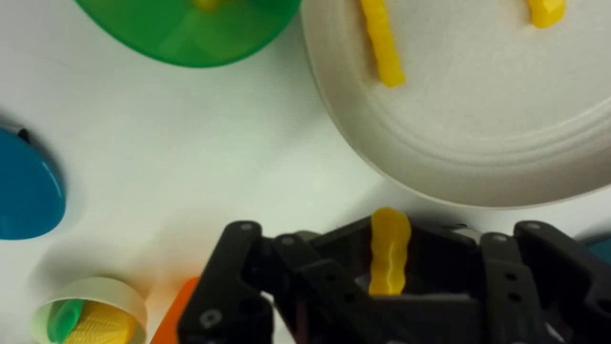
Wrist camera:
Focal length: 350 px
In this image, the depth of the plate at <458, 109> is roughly 0.210 metres.
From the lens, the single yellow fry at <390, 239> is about 0.139 metres away.
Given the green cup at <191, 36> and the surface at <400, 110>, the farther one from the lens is the surface at <400, 110>.
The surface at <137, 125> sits 0.211 metres from the camera.
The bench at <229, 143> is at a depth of 0.221 metres.
